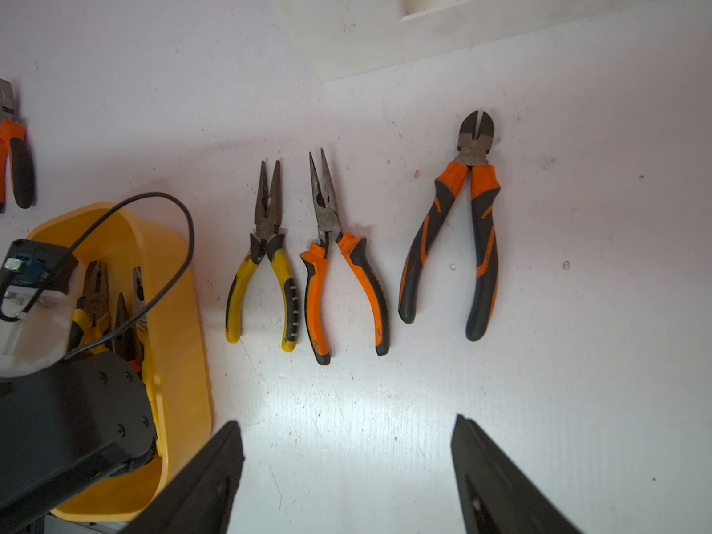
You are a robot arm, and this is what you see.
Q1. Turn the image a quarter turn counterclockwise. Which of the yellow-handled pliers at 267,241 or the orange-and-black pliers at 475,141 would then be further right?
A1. The yellow-handled pliers.

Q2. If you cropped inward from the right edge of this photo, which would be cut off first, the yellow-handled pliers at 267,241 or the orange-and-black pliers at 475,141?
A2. The orange-and-black pliers.

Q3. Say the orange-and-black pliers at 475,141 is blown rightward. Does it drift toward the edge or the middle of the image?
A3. The edge.

